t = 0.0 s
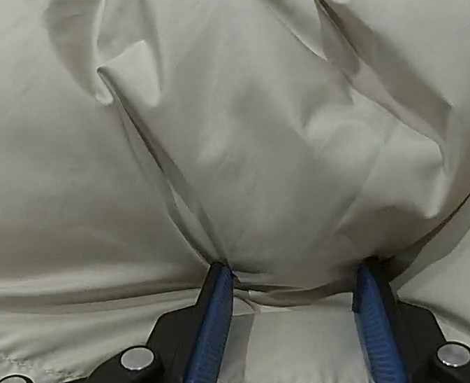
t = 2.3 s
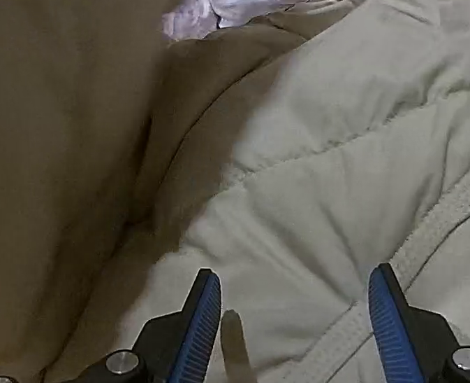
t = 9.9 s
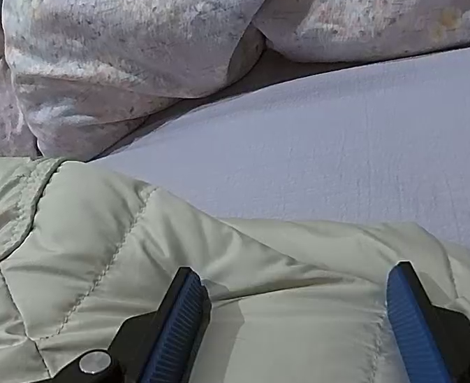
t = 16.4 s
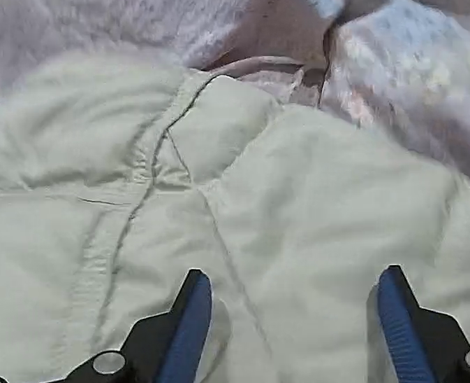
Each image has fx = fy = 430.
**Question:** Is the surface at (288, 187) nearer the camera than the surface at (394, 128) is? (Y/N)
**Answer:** Y

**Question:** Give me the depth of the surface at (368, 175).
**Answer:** approx. 6.0 inches

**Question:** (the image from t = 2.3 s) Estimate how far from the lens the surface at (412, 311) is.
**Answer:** approx. 3.6 inches

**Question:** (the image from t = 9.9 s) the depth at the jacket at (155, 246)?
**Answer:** approx. 5.3 inches

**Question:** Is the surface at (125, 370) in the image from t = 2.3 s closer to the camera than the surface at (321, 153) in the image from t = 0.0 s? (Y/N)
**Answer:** Y

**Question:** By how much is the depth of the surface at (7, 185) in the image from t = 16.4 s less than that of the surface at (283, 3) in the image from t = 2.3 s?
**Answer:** 10.0 inches

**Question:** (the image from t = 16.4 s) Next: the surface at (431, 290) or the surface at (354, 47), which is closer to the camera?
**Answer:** the surface at (431, 290)

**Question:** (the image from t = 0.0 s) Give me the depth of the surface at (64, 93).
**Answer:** approx. 4.4 inches

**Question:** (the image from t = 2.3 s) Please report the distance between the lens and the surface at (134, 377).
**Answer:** approx. 3.0 inches

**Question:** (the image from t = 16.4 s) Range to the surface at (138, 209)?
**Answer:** approx. 6.0 inches

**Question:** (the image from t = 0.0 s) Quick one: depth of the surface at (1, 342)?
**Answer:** approx. 4.2 inches

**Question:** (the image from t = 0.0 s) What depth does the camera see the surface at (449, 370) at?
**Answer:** approx. 2.7 inches

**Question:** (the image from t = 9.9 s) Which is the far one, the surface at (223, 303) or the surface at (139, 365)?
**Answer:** the surface at (223, 303)

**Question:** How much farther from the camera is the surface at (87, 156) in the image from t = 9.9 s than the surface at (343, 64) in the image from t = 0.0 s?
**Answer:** 8.5 inches

